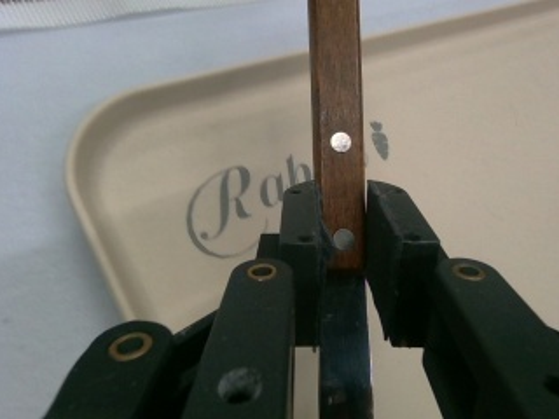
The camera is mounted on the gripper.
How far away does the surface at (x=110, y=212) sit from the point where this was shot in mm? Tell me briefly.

Estimated at 129 mm.

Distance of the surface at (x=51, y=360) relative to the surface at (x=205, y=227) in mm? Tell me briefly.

Around 58 mm.

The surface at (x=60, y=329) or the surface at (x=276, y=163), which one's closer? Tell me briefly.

The surface at (x=60, y=329) is nearer.

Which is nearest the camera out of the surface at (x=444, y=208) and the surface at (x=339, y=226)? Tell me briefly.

The surface at (x=339, y=226) is in front.

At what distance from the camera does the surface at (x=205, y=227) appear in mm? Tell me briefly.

Close to 136 mm.

